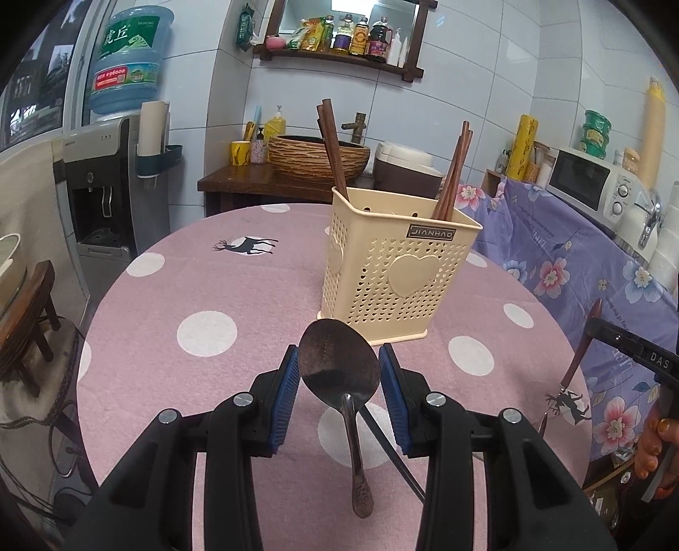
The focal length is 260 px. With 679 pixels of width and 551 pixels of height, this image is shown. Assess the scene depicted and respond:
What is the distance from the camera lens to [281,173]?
85.3cm

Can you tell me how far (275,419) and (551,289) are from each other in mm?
959

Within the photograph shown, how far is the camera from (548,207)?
75.0 cm

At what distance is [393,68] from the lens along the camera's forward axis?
83.4 centimetres

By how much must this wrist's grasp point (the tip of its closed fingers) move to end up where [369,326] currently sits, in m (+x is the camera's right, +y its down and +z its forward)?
(0.032, 0.010, 0.141)

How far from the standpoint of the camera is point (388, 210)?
26.3cm

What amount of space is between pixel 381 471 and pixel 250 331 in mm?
196

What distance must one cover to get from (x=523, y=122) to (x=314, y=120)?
3.355 feet

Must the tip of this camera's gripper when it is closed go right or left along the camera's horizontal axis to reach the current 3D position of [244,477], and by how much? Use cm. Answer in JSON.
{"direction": "left", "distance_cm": 2.3}

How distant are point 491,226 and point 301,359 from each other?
37.22 inches

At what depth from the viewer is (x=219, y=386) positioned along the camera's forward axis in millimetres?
209

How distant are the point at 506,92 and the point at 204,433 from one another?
165.5 centimetres

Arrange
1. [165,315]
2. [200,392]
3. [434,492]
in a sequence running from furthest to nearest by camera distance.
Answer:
1. [165,315]
2. [200,392]
3. [434,492]

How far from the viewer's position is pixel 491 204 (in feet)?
2.716

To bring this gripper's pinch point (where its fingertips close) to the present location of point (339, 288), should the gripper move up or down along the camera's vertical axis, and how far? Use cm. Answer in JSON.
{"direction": "up", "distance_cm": 3.2}

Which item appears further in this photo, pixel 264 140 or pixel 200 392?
pixel 264 140

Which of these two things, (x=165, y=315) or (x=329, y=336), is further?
(x=165, y=315)

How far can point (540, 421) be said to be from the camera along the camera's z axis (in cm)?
21.3

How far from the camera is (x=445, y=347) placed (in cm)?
30.5

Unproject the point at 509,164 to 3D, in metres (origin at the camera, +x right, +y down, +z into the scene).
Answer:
(0.841, -0.599, 0.995)

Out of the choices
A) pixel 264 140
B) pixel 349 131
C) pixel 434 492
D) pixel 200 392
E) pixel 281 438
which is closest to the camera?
pixel 434 492

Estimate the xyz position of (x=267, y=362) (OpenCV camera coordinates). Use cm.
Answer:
(-7.2, 7.8, 24.5)

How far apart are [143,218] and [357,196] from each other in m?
0.812

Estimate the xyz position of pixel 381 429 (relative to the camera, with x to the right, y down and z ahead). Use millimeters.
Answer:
(37, 129, 204)

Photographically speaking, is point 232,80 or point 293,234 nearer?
point 293,234

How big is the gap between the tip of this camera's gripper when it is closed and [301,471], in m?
0.118

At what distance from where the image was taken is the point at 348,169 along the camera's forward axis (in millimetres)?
825
